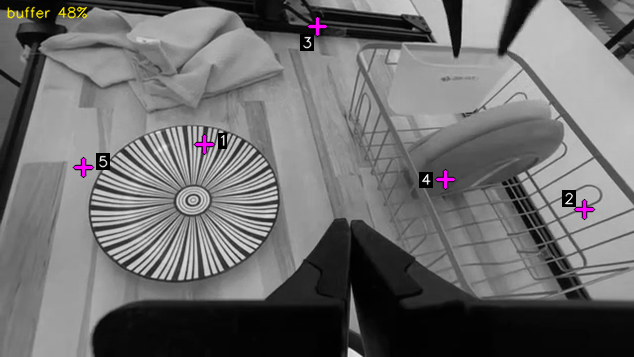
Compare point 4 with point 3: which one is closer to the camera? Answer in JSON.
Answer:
{"answer": "point 4"}
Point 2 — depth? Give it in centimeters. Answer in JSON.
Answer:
{"answer_cm": 60.4}
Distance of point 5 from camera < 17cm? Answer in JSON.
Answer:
{"answer": false}
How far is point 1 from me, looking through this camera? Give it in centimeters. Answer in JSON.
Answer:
{"answer_cm": 44.3}
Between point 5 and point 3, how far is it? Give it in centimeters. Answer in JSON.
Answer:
{"answer_cm": 50.1}
